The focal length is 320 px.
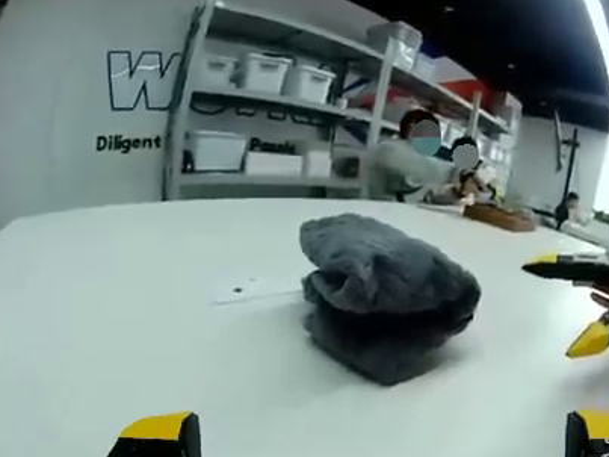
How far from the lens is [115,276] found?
35.5cm

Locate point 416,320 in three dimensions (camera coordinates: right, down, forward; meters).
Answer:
(0.088, 0.072, 0.235)

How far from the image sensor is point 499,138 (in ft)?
13.803

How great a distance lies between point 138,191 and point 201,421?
244.4cm

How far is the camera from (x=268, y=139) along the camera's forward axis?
276.6 cm

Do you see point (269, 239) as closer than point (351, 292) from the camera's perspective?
No

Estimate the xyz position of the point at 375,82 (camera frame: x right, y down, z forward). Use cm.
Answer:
(64.9, -153.3, 303.7)

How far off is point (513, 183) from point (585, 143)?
1665 mm

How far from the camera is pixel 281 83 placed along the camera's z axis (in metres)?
2.030

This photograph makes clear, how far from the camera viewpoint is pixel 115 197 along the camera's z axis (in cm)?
213.4

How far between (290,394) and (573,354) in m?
0.243

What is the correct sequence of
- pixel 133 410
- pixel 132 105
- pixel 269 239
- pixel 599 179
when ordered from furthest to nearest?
pixel 599 179 > pixel 132 105 > pixel 269 239 > pixel 133 410

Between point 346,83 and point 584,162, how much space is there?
4397 millimetres

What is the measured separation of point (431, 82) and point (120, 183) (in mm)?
2862

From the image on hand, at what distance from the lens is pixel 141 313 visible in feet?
0.921

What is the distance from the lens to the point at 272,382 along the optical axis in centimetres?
21.2

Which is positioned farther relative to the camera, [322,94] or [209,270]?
[322,94]

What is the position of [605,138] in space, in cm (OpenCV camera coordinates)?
(493.2, -186.9, 354.0)

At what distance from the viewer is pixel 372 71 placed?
2863 millimetres

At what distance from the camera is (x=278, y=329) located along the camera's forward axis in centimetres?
28.5

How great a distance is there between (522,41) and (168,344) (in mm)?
4309

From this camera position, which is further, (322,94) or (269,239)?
(322,94)

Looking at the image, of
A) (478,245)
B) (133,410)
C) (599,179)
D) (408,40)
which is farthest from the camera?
(599,179)
